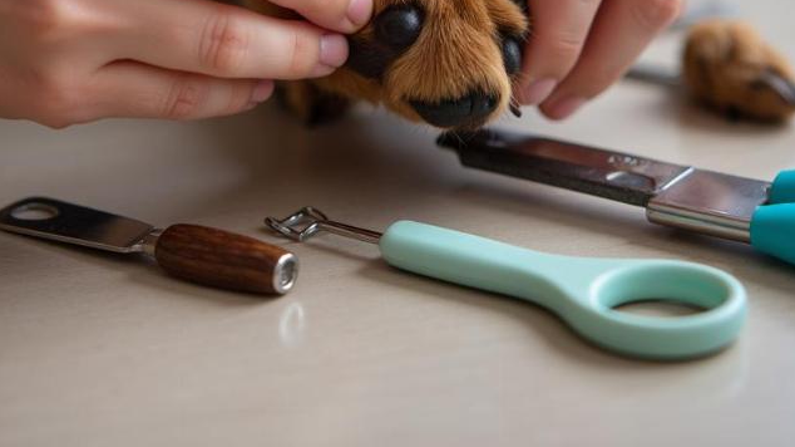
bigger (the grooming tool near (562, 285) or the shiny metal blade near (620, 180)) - The grooming tool
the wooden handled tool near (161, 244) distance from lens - 61.0 cm
